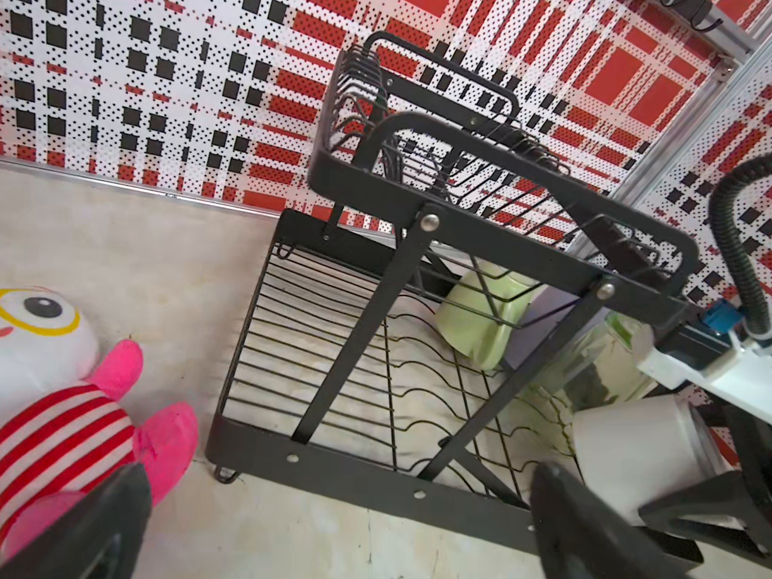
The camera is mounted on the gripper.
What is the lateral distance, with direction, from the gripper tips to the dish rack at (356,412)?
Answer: 19 millimetres to the right
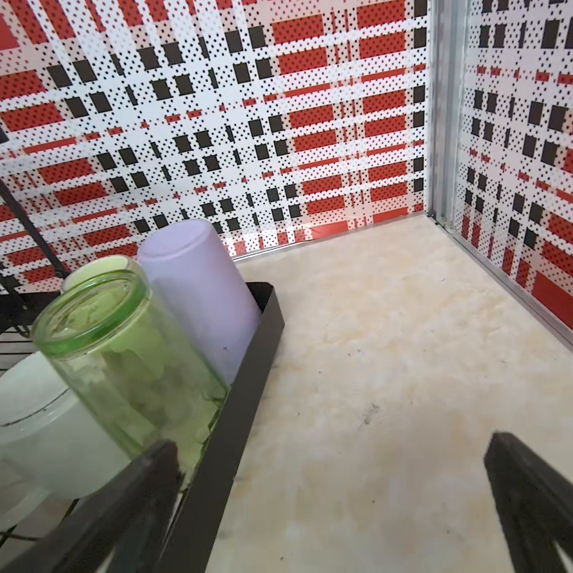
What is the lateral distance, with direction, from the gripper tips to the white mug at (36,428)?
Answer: 195 millimetres to the left
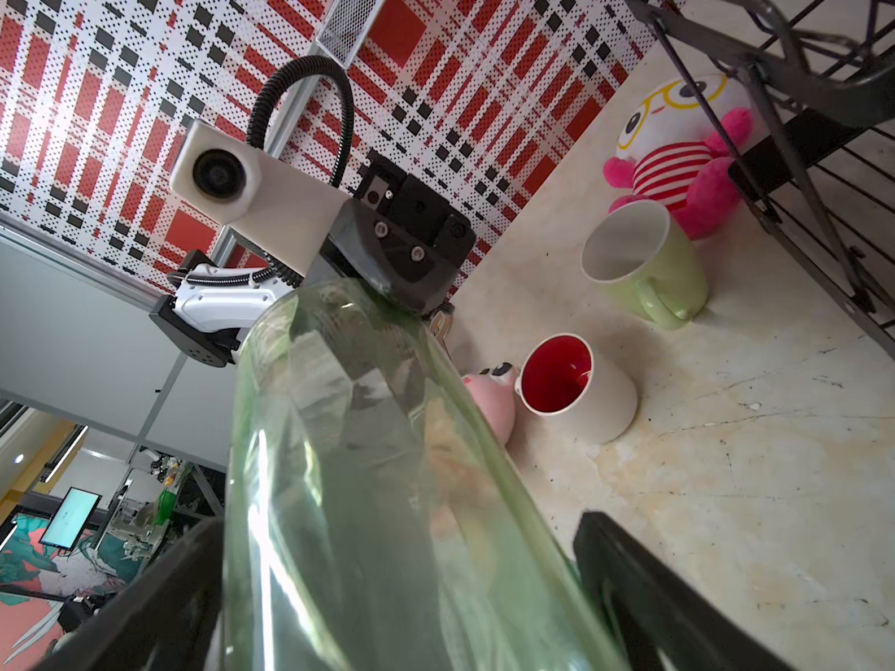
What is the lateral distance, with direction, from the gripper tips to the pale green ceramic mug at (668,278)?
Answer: 231 millimetres to the right
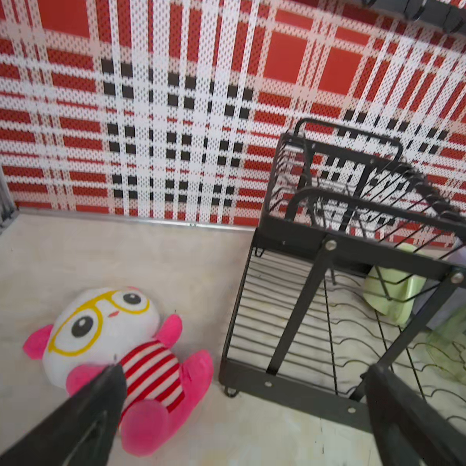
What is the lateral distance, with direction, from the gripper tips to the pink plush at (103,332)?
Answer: 147 millimetres to the left
